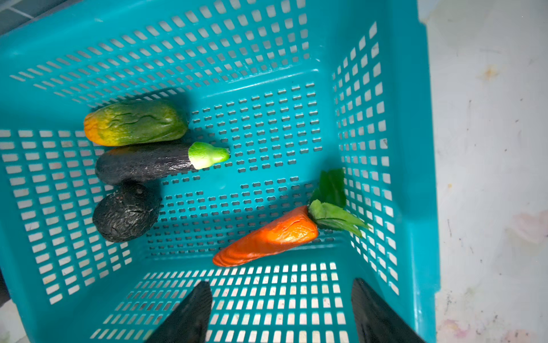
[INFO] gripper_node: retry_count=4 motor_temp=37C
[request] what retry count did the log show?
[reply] 4
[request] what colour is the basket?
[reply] The basket is teal blue.
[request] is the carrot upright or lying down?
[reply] lying down
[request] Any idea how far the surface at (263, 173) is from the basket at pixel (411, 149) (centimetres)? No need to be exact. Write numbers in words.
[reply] Fifteen centimetres.
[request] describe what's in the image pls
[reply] A perforated plastic basket holds what look like toy vegetables, including an orange carrot, a dark eggplant-like one, a yellow-green cucumber-like one and a dark avocado-like one, with dark gripper fingers at the bottom edge.
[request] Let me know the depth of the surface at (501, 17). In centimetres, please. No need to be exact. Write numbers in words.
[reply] Seventeen centimetres.
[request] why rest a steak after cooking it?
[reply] so it keeps its juices when cut
